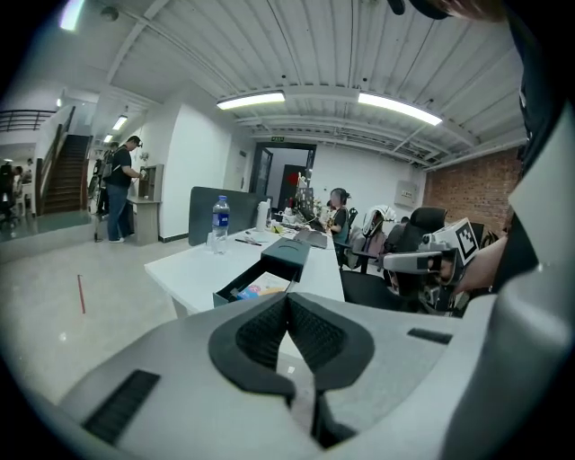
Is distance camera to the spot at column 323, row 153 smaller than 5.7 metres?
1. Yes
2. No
1

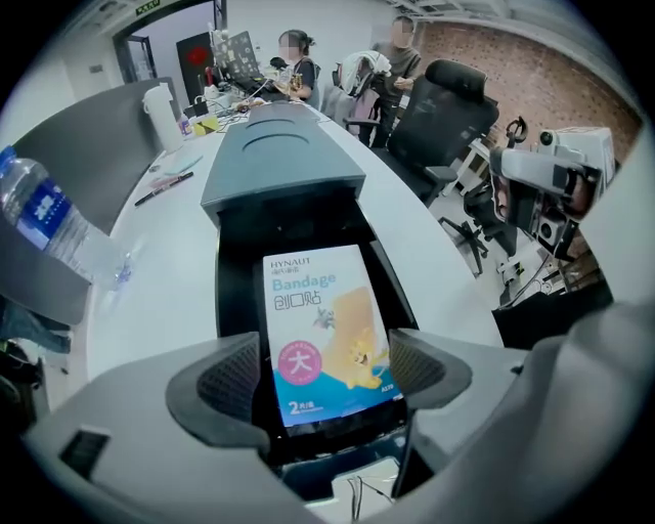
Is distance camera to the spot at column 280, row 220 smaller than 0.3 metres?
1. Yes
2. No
1

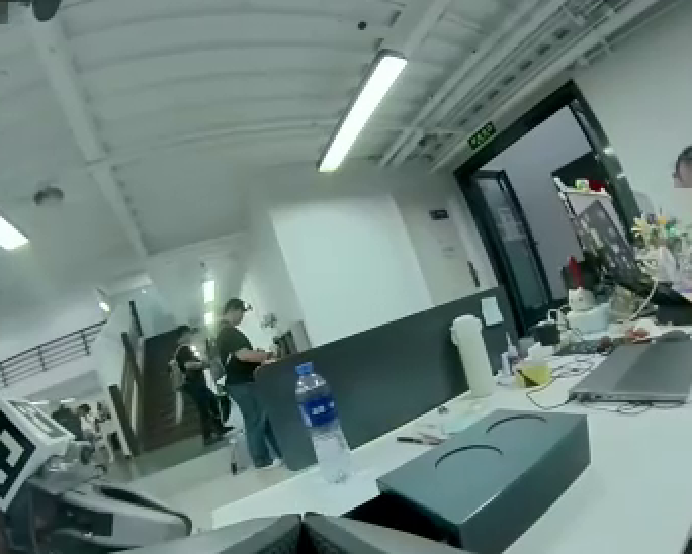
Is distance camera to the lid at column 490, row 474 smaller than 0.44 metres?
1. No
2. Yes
2

